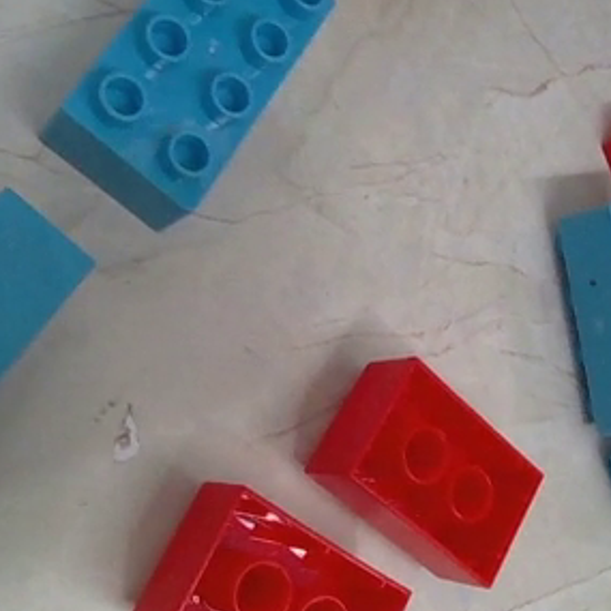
[request] If you covered the half of the photo that does show the red lego at (408, 455), which half would stay visible, right or left?
[reply] Left.
[request] Taking x to grow rightward, would the offset dx = x_centre - x_object for the red lego at (408, 455) be negative or positive?
[reply] Negative.
